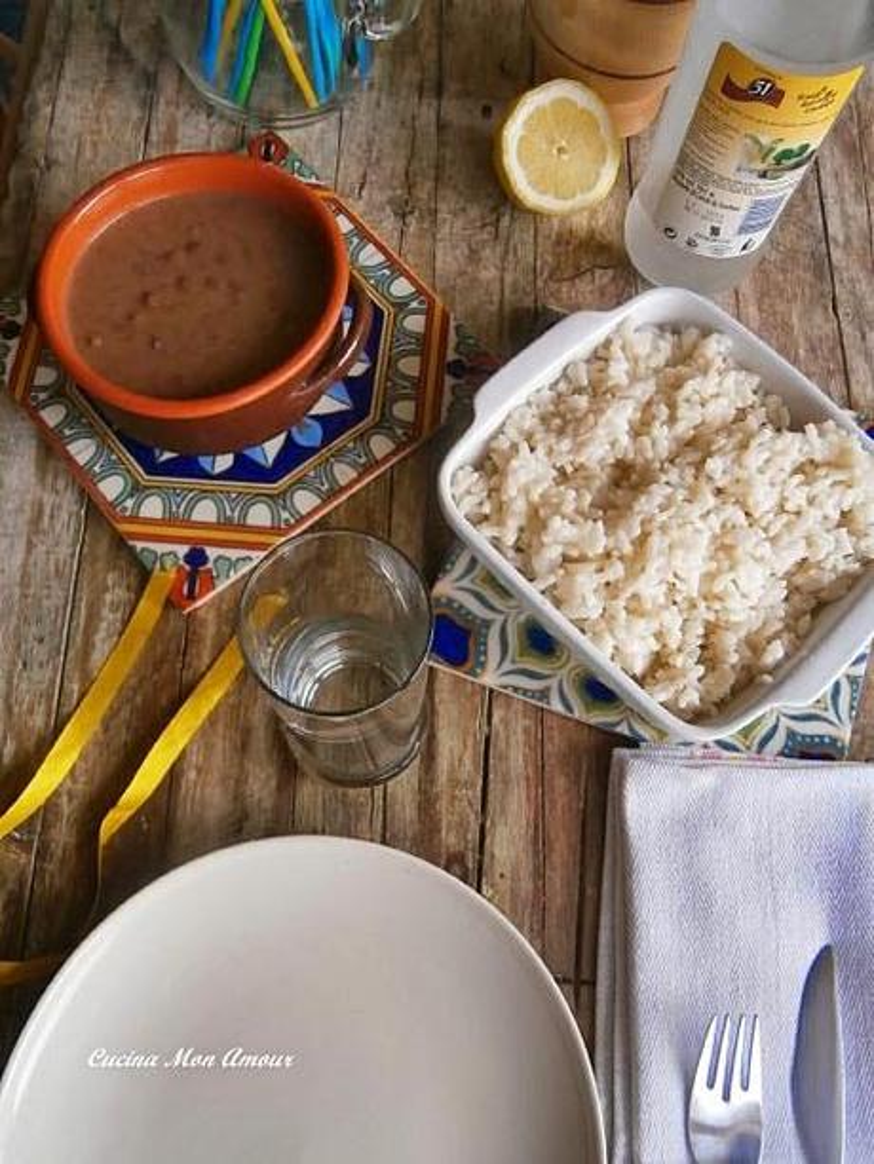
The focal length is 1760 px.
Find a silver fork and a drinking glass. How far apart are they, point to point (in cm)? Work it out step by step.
Silver fork: at (728, 1094), depth ≈ 67.6 cm
Drinking glass: at (341, 652), depth ≈ 76.0 cm
Difference in the image plane ≈ 22.6 cm
Depth difference = 76.0 - 67.6 = 8.4 cm
Straight-line distance = √(difference in the image plane² + depth difference²) = √(22.6² + 8.4²) = 24.1 cm
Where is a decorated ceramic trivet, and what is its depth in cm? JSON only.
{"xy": [576, 692], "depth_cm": 75.6}
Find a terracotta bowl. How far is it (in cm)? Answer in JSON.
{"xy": [240, 401], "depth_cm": 73.6}
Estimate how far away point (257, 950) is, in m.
0.70
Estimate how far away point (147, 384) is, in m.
0.75
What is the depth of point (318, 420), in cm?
80.8
